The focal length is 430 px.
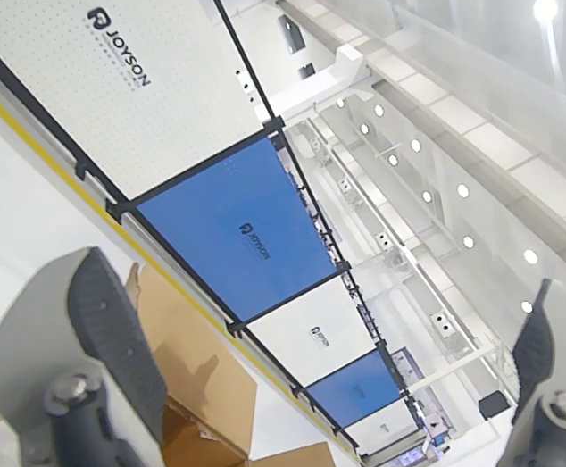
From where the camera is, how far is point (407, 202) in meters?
8.66

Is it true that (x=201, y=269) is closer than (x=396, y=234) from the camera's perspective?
Yes

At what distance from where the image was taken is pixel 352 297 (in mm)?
3840

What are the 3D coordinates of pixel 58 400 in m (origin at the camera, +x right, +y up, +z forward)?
(-0.041, -0.030, 0.079)

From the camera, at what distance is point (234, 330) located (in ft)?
11.99

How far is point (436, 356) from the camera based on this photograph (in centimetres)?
728.4

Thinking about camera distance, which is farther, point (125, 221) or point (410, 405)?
point (410, 405)

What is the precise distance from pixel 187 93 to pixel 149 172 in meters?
0.53

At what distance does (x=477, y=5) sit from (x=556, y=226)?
344.3 centimetres

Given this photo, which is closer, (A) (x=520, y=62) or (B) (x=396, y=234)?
(A) (x=520, y=62)

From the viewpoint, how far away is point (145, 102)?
2.37 m

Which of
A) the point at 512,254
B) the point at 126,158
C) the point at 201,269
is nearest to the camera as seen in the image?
the point at 126,158

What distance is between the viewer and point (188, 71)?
7.663ft

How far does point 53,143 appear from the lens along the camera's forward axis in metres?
2.40

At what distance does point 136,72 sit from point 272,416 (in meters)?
2.81

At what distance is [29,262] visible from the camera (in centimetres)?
170.9

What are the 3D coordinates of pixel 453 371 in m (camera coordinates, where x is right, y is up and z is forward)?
(2.898, -2.334, 6.872)

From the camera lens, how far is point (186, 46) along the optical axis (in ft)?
7.42

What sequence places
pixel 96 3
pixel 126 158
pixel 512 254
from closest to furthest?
pixel 96 3 → pixel 126 158 → pixel 512 254

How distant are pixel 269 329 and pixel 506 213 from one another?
483.7 cm

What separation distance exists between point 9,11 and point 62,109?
0.47 m

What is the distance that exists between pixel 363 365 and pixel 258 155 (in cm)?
288.1

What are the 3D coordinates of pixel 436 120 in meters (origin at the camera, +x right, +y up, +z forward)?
(2.697, 1.990, 7.379)
